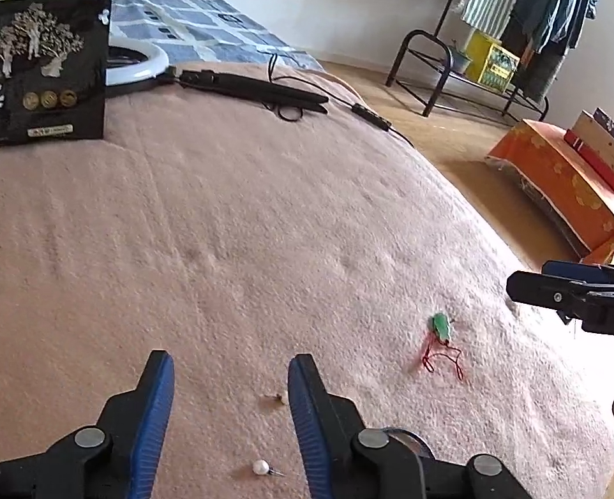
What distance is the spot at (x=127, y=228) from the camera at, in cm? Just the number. 28.4
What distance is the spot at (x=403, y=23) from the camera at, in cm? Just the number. 200.7
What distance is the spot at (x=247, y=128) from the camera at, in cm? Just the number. 46.0
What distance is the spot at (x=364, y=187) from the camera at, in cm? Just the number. 44.7
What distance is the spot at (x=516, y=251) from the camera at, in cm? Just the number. 122.8
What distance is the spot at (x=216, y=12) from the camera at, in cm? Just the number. 96.2
